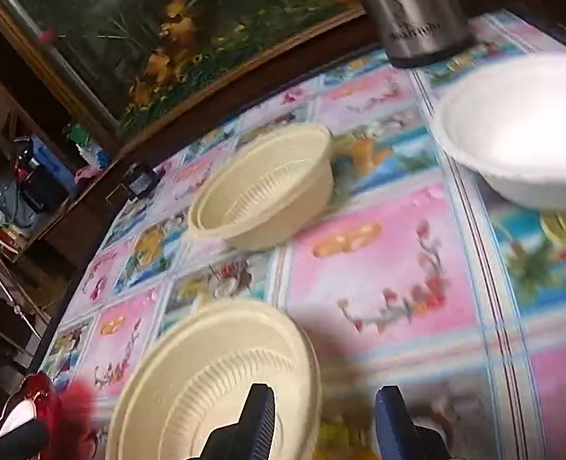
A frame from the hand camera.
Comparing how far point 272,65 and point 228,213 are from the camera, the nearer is point 228,213.
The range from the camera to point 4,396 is 1.119 metres.
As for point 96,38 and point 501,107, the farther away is point 96,38.
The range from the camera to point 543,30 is 0.365 metres.
